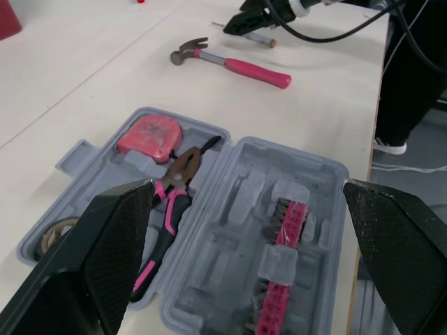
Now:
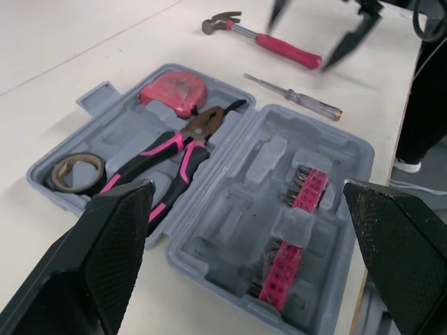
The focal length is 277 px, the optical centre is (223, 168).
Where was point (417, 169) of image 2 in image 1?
[403, 150]
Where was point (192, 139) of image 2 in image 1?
[173, 187]
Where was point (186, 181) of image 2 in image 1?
[172, 233]
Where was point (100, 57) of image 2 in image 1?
[73, 107]
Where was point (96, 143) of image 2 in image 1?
[81, 204]
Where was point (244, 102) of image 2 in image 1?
[220, 138]
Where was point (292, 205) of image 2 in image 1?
[275, 242]
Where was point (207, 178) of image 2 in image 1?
[192, 227]
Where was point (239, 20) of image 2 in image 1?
[206, 45]
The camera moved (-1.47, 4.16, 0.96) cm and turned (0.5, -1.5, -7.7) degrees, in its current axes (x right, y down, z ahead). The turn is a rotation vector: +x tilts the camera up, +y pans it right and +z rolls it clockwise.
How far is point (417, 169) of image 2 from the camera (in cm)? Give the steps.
Same point in image 1: (403, 150)
Lens distortion: small
With the camera's turn undone = (403, 150) rotated by (-0.5, 1.5, 7.7) degrees = (414, 177)
Disparity in y = 177 - 169 = 8 px, too small to triangulate
Depth by eye ≈ 114.2 cm
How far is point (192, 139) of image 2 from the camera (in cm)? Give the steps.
Same point in image 1: (173, 187)
Lens distortion: small
With the camera's turn undone = (173, 187) rotated by (-0.5, 1.5, 7.7) degrees = (178, 183)
Disparity in y = 183 - 139 = 44 px
Pixels from centre = 183 - 168 = 15 px
Depth = (focal length · move down - pixels from centre · move ahead) / disparity = (277 · 4.16 - 15 · 0.96) / 44 = (1152.32 - 14.4) / 44 = 1137.92 / 44 = 25.9 cm
